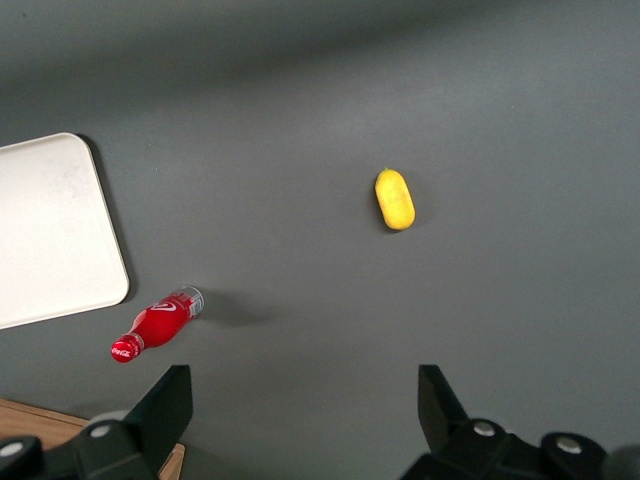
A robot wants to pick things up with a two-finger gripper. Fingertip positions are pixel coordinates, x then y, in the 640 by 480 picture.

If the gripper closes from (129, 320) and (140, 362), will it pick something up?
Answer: Yes

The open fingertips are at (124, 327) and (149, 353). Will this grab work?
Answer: Yes

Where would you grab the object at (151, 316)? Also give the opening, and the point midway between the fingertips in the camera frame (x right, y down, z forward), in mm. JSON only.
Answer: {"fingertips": [[133, 312], [142, 369]], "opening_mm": 73, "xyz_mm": [-226, 122, 463]}

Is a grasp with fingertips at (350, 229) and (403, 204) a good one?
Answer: No

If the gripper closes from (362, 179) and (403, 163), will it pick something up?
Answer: No

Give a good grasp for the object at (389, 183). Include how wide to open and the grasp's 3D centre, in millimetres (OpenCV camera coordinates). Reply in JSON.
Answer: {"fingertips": [[372, 206], [413, 191]], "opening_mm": 64, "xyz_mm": [101, -61, 571]}

